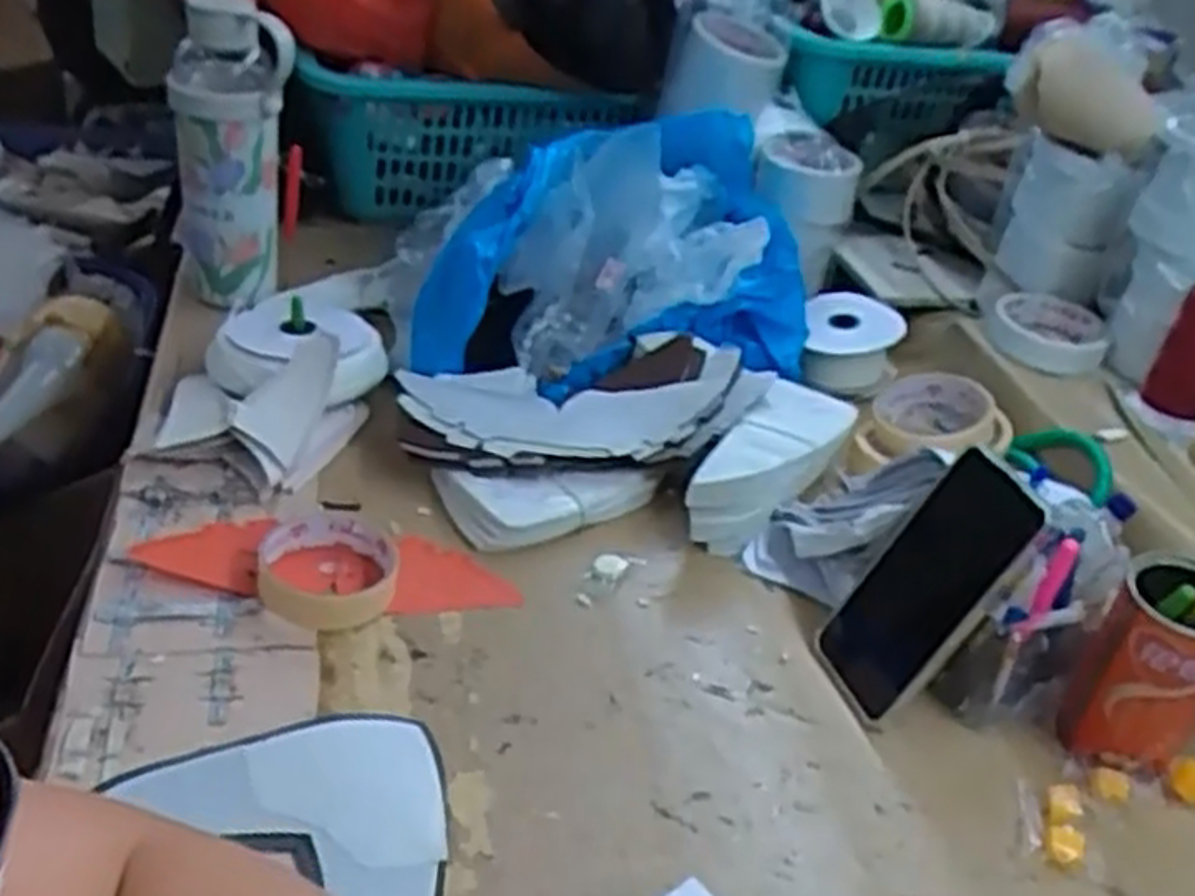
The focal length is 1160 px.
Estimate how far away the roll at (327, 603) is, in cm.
71.2
